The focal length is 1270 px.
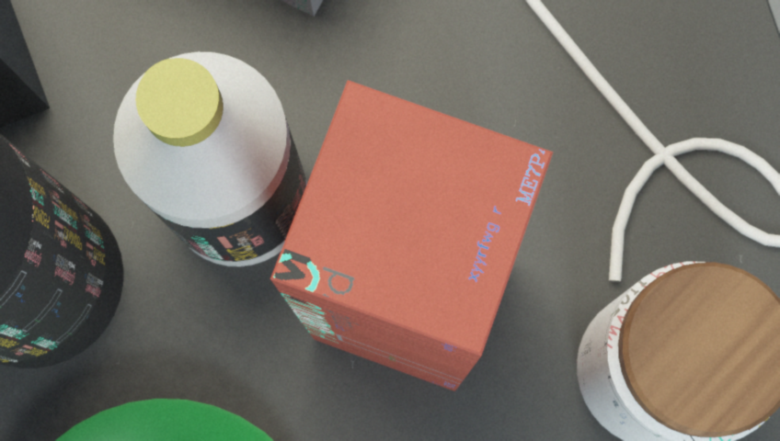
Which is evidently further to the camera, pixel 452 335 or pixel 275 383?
pixel 275 383

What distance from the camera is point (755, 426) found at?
1.661 ft

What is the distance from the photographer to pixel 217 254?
0.585 m

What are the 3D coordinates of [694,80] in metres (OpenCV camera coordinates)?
(0.153, -0.070, 0.636)

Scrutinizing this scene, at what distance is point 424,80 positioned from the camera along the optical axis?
0.637 meters

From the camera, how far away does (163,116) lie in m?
0.455

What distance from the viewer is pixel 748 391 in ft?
1.608

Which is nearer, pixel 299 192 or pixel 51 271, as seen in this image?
pixel 51 271

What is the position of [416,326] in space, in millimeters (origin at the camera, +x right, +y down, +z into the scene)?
(8, 34, 406)

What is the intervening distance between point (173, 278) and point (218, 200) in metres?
0.135

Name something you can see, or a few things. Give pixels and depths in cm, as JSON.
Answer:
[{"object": "jar", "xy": [684, 356], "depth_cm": 49.3}]

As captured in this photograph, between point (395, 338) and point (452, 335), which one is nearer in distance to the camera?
point (452, 335)

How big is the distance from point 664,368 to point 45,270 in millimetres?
244

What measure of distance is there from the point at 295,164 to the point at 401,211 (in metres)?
0.147

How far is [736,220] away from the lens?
0.616m

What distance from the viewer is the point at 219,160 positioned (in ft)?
1.580

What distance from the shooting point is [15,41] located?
61.1 centimetres
